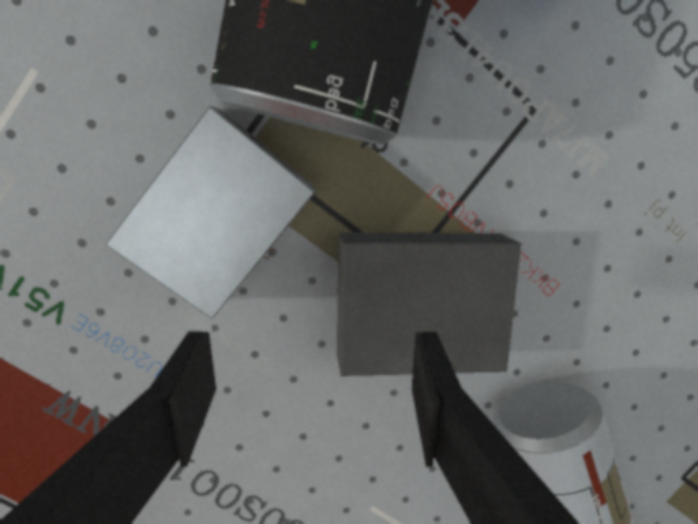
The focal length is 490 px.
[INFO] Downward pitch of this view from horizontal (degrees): 75 degrees
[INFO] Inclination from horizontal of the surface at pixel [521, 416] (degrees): 90 degrees
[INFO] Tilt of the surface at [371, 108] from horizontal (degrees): 35 degrees
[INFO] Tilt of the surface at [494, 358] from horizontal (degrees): 0 degrees
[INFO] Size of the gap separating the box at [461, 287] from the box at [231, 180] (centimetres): 2.4 cm
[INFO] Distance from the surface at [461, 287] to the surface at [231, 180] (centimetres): 11.5 cm
